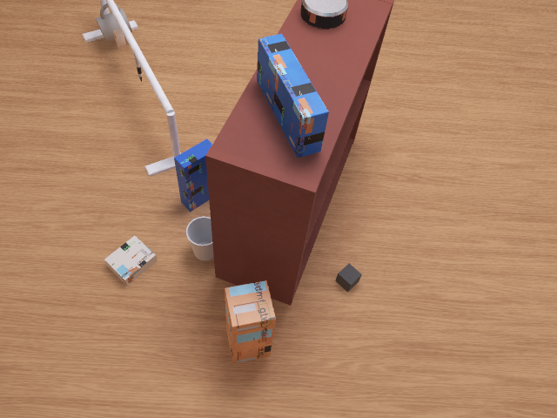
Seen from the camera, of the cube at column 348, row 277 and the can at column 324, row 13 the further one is the cube.
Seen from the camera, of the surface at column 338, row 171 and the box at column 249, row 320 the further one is the surface at column 338, row 171.
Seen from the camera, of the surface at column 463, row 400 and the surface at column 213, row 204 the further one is the surface at column 463, row 400.
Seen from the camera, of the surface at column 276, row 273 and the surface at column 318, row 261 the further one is the surface at column 318, row 261.
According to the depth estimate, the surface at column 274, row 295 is 1089 millimeters from the camera.
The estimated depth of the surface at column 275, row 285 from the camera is 1047 millimeters.
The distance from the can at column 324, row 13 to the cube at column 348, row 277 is 528 millimeters.
